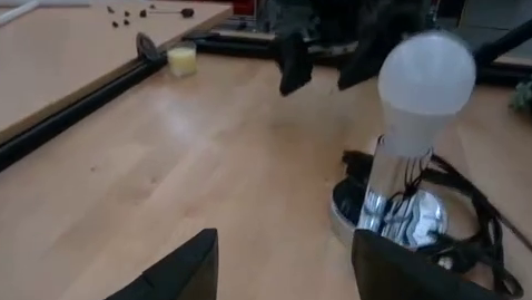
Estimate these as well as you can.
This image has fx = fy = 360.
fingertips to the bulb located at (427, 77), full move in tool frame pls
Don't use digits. right: eleven centimetres, then up: four centimetres, then forward: fifteen centimetres
